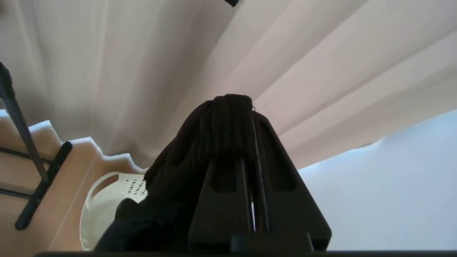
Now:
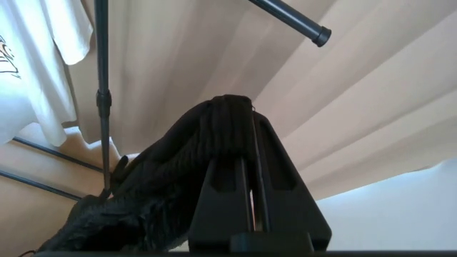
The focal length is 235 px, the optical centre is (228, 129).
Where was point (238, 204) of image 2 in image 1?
on the gripper
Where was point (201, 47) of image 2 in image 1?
[129, 15]
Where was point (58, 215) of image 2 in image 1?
out of view
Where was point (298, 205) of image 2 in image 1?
on the gripper
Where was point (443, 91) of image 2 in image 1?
[382, 68]
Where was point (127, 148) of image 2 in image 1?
[70, 133]
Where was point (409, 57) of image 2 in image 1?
[349, 31]
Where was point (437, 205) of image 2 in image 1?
[375, 179]
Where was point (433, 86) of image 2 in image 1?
[373, 63]
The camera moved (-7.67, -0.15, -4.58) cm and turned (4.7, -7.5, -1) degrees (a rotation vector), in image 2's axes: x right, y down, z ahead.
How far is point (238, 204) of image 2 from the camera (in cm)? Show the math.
Match in image 1: it moves with the camera, so can't triangulate
Depth by eye: about 7.9 cm
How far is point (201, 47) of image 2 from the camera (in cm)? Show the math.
Match in image 1: (129, 15)
Lens distortion: small
Corrected for the turn = (129, 15) rotated by (-4.7, 7.5, 1) degrees = (168, 41)
Disparity in x = 168 - 201 = -33 px
Pixels from centre = 168 - 228 = -60 px
Depth = (focal length * move right - pixels from centre * move ahead) / disparity = (235 * (-7.67) - (-60) * (-4.58)) / (-33) = (-1802.45 - 274.8) / (-33) = -2077.25 / (-33) = 62.9 cm
